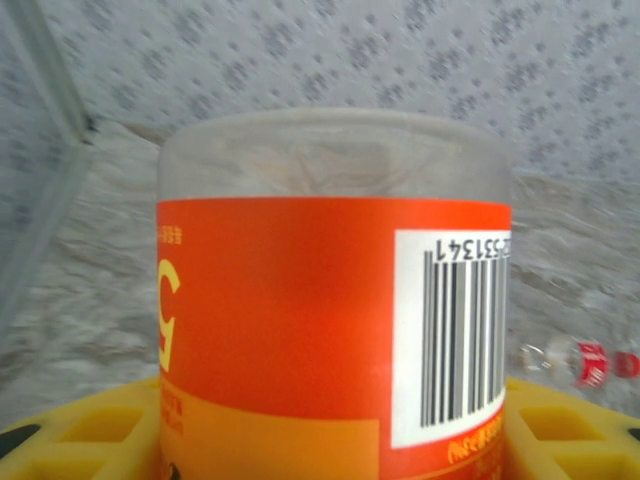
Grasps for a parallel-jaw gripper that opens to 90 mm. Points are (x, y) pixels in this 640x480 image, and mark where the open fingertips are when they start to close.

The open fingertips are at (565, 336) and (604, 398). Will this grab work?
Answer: Yes

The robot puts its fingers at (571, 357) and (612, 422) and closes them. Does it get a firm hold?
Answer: No

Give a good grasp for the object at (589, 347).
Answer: [[549, 349], [606, 381]]

